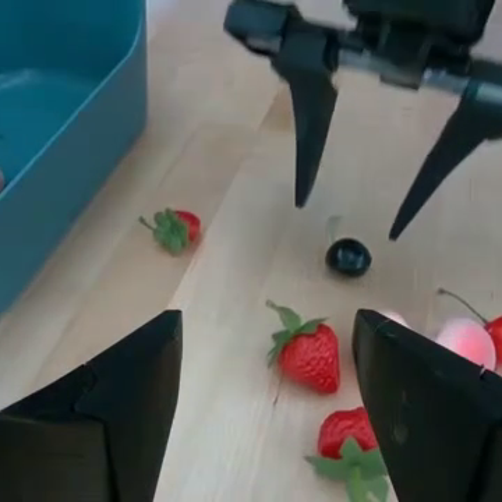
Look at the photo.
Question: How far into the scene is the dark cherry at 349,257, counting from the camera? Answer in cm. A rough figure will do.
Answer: 26 cm

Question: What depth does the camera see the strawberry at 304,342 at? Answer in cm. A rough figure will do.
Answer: 22 cm

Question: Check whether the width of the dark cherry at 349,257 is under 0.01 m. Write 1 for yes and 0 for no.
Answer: 0

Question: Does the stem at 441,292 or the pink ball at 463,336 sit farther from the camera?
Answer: the stem

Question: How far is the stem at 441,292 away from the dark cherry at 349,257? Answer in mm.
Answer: 60 mm

